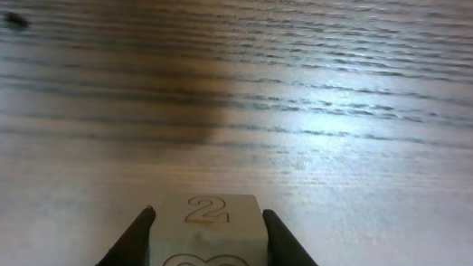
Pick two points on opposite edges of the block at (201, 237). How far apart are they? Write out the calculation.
True size ≈ 2.9 cm
Endpoints: (149, 237), (267, 237)
Apparent size = 267 - 149 = 118 px
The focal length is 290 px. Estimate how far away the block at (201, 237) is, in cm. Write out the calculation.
Distance from the camera = focal length * true size / apparent size = 290 * 2.9 / 118 = 7.1 cm
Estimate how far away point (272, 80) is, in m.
0.099
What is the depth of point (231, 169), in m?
0.126
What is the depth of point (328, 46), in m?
0.092
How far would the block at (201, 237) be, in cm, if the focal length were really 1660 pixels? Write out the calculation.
Distance from the camera = focal length * true size / apparent size = 1660 * 2.9 / 118 = 40.8 cm
